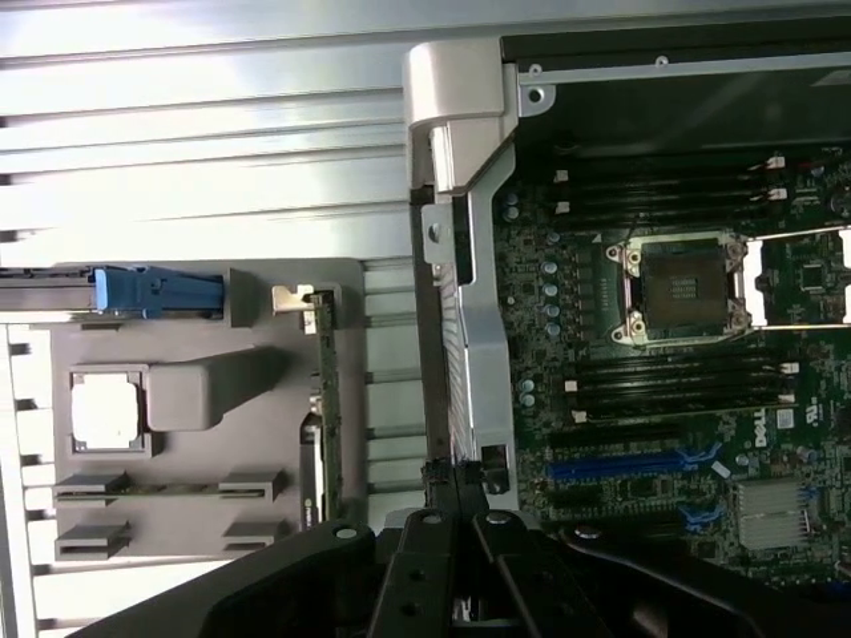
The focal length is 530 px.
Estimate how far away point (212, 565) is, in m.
0.374
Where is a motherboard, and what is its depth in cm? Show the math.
Position in the image: (674, 293)
Opposite edges: (672, 156), (672, 541)
Size in the image = 541 − 156 = 385 px
Physical size ≈ 26.3 cm
Depth = focal length × physical size / size in the image = 530 × 26.3 / 385 = 36.2 cm
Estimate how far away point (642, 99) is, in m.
0.232
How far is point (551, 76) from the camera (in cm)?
20.2
